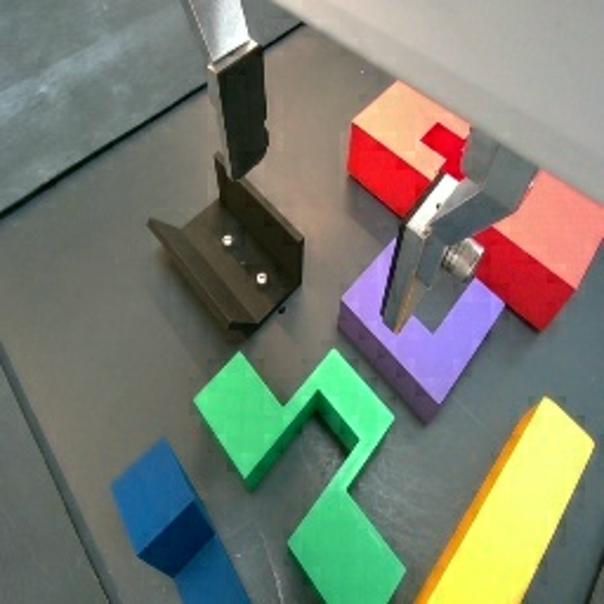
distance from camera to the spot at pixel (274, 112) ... 471 mm
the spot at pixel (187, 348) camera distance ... 323 mm
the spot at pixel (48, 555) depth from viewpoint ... 234 mm
